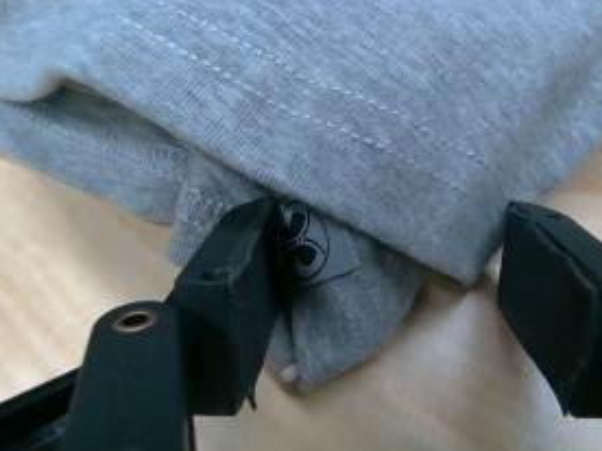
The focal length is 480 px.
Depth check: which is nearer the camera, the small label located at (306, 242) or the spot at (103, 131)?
Going with the small label located at (306, 242).
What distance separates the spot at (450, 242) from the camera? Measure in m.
It's 0.085 m away.
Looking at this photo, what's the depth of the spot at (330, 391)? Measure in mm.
Its depth is about 95 mm.
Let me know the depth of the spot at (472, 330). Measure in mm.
Around 101 mm.
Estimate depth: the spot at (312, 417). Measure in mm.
96 mm or so.
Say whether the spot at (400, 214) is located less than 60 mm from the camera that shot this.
No
